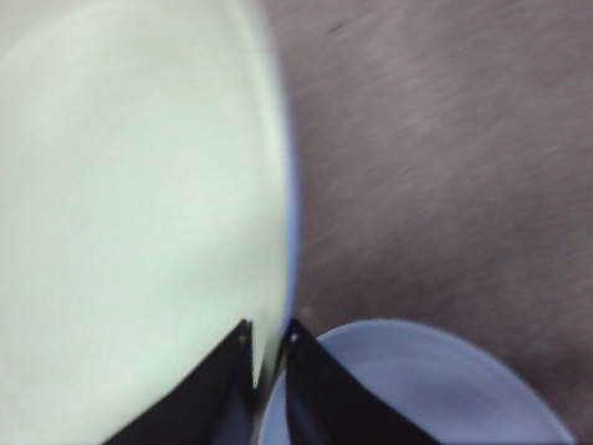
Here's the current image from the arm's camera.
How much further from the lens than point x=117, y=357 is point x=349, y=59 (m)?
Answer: 0.184
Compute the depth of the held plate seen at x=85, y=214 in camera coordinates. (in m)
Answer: 0.160
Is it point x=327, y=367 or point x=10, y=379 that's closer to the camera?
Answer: point x=327, y=367
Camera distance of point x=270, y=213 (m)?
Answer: 0.134
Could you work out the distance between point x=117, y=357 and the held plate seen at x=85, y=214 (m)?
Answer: 0.042
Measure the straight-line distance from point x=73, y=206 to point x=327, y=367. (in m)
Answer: 0.095
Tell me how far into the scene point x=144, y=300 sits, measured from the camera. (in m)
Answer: 0.152
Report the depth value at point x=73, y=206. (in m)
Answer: 0.161
